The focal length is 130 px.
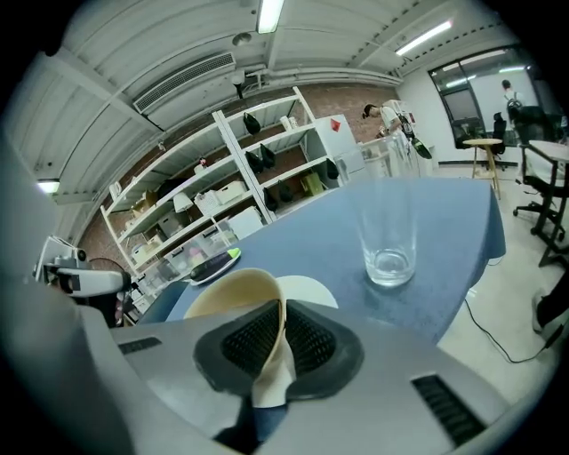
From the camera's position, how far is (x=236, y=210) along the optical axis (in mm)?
1866

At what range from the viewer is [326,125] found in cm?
137.0

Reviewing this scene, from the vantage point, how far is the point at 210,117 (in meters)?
1.499

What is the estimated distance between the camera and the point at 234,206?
1856mm

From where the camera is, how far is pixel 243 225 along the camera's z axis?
134.1 centimetres

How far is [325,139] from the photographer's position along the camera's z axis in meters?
1.410

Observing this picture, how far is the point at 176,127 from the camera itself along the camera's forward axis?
130.2 centimetres

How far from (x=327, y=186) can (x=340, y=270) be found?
190.6 cm

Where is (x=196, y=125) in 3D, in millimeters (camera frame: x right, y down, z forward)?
(-1320, -1589, 1477)

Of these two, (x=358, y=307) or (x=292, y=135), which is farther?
(x=292, y=135)

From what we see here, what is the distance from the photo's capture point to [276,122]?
5.565ft

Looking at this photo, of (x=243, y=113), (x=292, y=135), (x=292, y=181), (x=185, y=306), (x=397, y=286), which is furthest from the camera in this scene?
(x=292, y=181)

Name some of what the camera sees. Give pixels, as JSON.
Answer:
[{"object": "bowl", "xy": [233, 294]}, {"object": "glass", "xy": [389, 234]}]

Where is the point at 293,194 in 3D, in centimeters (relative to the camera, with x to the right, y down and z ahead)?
(14.9, -58.5, 203.6)

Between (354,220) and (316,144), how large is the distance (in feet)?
5.502

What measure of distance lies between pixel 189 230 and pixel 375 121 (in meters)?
3.913

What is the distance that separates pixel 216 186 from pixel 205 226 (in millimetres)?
597

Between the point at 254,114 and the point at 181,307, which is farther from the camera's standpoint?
the point at 254,114
